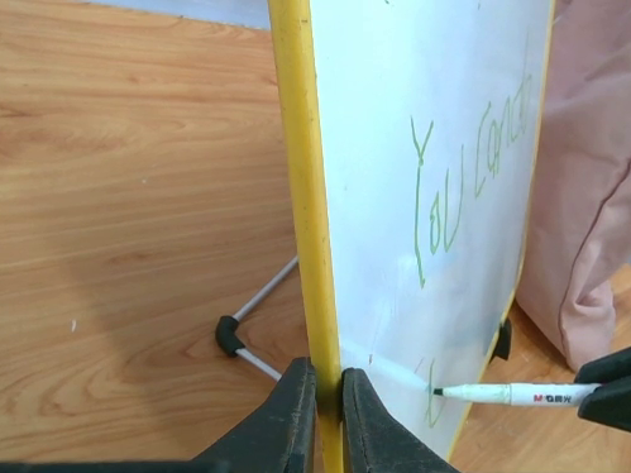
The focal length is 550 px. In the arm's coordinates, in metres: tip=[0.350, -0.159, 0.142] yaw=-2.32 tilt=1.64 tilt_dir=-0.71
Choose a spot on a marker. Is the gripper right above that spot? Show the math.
Marker: pixel (521, 395)
Spot straight below the gripper: (329, 377)
Gap right in the image ≈ 0.107 m
Gap up in the image ≈ 0.049 m (measured in the arm's xy plane; from this camera angle, the point appears below the landing spot)
Image right, in the arm's axes = (cos(yaw), sin(yaw)) = (cos(-2.32), sin(-2.32)) = (-0.681, -0.732)
Image up, in the arm's axes = (-sin(yaw), cos(yaw)) = (0.732, -0.681)
Move = gap right × image right + gap up × image up = 0.107 × (-0.681, -0.732) + 0.049 × (0.732, -0.681) = (-0.037, -0.112) m
New position = tip + move = (0.350, -0.159) + (-0.037, -0.112) = (0.313, -0.271) m
Distance to move = √((-0.037)² + (-0.112)²) = 0.118 m
Lined up (within 0.02 m)? 0.118 ≥ 0.02, so no
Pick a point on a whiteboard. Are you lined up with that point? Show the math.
Whiteboard: pixel (428, 63)
Spot straight below the gripper: (329, 377)
Gap right in the image ≈ -0.002 m
Gap up in the image ≈ 0.068 m
Image right, in the arm's axes = (cos(yaw), sin(yaw)) = (cos(-2.32), sin(-2.32)) = (-0.681, -0.732)
Image up, in the arm's axes = (-sin(yaw), cos(yaw)) = (0.732, -0.681)
Move = gap right × image right + gap up × image up = -0.002 × (-0.681, -0.732) + 0.068 × (0.732, -0.681) = (0.051, -0.045) m
New position = tip + move = (0.350, -0.159) + (0.051, -0.045) = (0.401, -0.204) m
Distance to move = √(0.051² + (-0.045)²) = 0.068 m
Lined up (within 0.02 m)? 0.068 ≥ 0.02, so no
